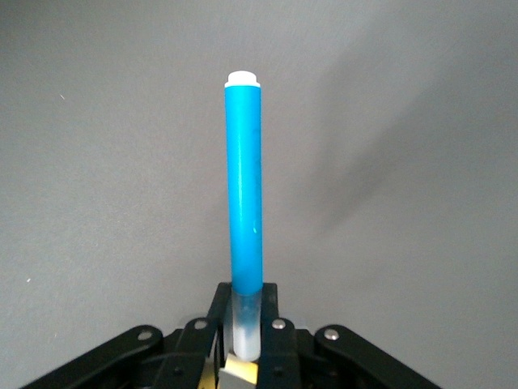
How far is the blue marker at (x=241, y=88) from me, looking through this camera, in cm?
The blue marker at (x=241, y=88) sits about 12.6cm away.
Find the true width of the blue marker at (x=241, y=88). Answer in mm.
That'd be about 14mm.
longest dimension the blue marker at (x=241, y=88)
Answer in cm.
That's around 13.5cm.
